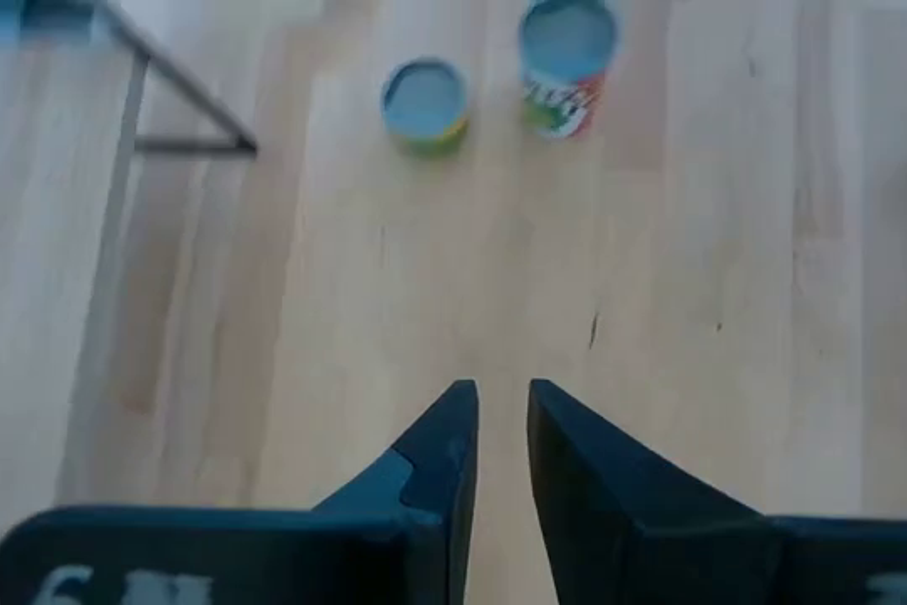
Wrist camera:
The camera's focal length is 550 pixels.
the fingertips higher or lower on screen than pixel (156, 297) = lower
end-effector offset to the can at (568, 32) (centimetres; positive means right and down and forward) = (+6.7, -10.4, +29.3)
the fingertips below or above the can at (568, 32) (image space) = below
